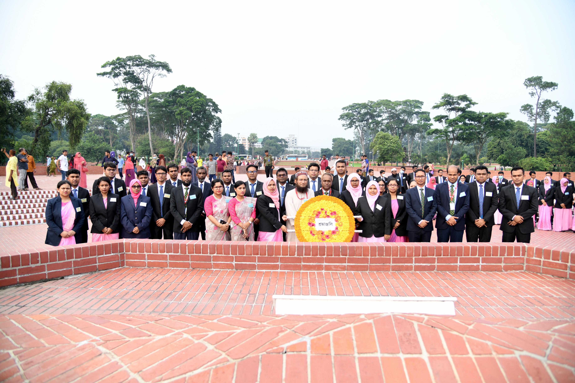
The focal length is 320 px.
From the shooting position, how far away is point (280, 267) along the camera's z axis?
12.9 ft

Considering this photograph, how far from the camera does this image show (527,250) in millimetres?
4020

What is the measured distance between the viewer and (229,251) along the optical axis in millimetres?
3994

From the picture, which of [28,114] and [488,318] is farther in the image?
[28,114]

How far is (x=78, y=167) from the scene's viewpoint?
536 inches

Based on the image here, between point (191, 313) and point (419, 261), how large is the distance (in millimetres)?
2696

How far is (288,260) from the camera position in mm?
3941

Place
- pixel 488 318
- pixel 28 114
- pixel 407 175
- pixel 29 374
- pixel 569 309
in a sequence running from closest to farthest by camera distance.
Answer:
pixel 29 374
pixel 488 318
pixel 569 309
pixel 407 175
pixel 28 114

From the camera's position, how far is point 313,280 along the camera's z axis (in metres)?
3.63

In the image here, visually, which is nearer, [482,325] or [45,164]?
[482,325]

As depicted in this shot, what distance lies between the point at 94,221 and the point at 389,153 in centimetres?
4881

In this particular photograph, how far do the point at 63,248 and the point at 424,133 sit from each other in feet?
276

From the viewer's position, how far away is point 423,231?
541cm

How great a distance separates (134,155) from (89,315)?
17.2m

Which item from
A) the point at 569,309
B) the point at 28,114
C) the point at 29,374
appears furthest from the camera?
the point at 28,114

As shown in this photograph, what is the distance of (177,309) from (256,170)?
3.78 metres

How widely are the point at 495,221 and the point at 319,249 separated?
32.1 feet

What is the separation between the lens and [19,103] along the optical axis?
25.6 m

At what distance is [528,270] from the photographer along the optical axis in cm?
398

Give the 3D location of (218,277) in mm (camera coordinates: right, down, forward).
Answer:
(-802, 1001, 3760)

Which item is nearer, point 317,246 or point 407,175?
point 317,246

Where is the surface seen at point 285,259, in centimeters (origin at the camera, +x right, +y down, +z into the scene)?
(-3, 83, 394)

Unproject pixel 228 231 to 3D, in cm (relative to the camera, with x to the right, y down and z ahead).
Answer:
(-96, 65, 524)
